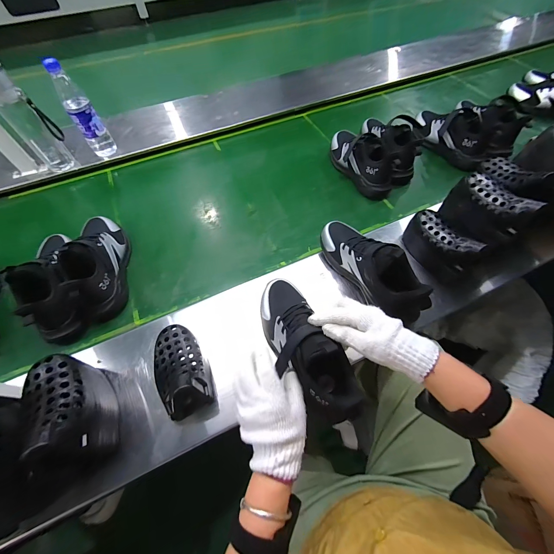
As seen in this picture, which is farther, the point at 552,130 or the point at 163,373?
the point at 552,130

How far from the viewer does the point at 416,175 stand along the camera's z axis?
2.416 feet

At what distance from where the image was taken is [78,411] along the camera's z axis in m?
0.333

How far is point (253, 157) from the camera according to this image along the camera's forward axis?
803 mm

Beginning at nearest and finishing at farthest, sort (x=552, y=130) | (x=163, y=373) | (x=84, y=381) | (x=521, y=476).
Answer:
1. (x=521, y=476)
2. (x=84, y=381)
3. (x=163, y=373)
4. (x=552, y=130)

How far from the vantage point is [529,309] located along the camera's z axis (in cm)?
82.8

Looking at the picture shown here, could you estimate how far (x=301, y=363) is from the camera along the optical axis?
36.8cm

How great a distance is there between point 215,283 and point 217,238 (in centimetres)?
12.4

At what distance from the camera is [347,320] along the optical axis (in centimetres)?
35.7

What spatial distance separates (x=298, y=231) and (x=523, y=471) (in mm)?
534

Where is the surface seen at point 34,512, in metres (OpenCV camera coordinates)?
(-0.315, 0.306, 0.338)

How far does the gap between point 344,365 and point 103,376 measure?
39.7 cm

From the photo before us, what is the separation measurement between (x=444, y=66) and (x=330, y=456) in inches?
64.02

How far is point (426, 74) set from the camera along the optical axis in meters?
1.090

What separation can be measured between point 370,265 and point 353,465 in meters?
0.886

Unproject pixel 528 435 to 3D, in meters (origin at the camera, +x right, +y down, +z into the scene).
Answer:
(0.272, 0.172, 0.281)

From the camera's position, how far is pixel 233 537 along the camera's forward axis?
0.985 feet

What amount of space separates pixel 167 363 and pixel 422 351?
0.375 meters

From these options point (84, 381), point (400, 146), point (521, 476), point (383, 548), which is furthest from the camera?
point (400, 146)

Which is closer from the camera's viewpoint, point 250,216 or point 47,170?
point 250,216

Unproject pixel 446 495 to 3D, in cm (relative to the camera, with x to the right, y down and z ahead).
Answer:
(27.2, 34.9, 41.6)

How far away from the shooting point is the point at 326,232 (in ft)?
1.818

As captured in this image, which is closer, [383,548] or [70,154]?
[383,548]
